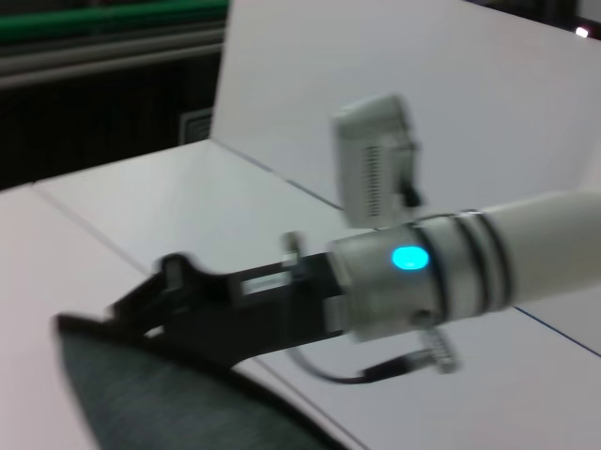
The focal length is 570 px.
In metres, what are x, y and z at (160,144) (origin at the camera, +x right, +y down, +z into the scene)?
(-0.600, -0.372, 2.569)

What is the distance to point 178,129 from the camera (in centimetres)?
259.7

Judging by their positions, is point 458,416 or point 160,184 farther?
point 160,184

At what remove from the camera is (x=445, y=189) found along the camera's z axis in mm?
851

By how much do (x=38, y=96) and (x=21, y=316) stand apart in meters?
1.458

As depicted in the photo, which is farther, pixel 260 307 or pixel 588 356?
pixel 588 356

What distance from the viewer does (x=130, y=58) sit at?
204.3 cm

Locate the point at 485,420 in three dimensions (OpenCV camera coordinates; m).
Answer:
(0.213, 0.215, 0.641)

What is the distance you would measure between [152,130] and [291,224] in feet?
5.600

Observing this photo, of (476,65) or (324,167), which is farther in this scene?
(324,167)

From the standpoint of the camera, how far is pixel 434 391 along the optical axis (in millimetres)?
665

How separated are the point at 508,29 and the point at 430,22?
110 mm

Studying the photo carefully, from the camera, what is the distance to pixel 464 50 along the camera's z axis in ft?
2.576

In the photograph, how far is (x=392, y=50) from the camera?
851 millimetres

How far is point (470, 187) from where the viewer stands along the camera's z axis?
2.706 feet

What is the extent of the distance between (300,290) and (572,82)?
0.544 m

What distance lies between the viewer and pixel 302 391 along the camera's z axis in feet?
2.081

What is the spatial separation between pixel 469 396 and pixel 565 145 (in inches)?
13.29

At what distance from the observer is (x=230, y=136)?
43.71 inches

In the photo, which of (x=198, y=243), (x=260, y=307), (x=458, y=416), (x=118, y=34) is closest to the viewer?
(x=260, y=307)

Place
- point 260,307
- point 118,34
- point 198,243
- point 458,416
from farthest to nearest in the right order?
point 118,34 > point 198,243 > point 458,416 > point 260,307

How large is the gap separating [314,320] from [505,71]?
0.553m

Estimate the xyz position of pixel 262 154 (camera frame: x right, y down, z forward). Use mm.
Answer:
(-59, -138, 1068)
